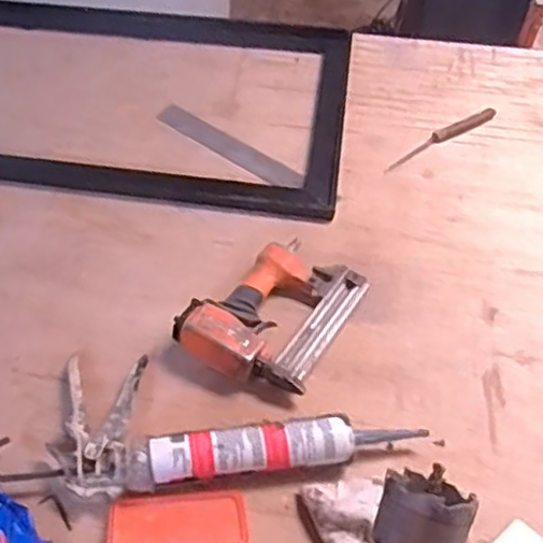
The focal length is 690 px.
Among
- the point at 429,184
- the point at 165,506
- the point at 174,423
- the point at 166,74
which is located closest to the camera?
the point at 165,506

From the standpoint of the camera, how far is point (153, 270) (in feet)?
3.081

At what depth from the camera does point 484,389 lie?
853mm

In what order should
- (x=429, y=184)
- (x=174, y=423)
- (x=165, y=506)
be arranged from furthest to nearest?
(x=429, y=184) > (x=174, y=423) > (x=165, y=506)

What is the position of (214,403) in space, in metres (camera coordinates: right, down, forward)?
(-0.070, 0.160, 0.830)

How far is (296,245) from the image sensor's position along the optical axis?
37.33 inches

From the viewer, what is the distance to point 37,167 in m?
1.047

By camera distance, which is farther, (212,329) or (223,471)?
(212,329)

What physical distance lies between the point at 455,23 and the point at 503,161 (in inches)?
46.48

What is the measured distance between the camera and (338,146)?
1.095 metres

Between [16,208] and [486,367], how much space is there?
674mm

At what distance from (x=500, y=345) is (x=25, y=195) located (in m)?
0.691

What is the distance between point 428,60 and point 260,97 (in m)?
0.296

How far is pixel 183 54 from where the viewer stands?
1239 mm

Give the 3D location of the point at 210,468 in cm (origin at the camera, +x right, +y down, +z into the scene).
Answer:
(-6.5, 20.8, 72.3)

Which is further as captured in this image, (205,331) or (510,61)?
(510,61)

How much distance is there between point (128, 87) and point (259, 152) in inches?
10.61

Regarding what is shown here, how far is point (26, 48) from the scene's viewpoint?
1.222 m

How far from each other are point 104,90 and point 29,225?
312 mm

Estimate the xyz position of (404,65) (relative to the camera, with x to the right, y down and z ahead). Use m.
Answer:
(0.220, -0.349, 1.226)

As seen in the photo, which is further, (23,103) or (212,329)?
(23,103)

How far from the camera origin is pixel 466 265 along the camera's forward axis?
0.978m

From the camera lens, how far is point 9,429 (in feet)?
2.494
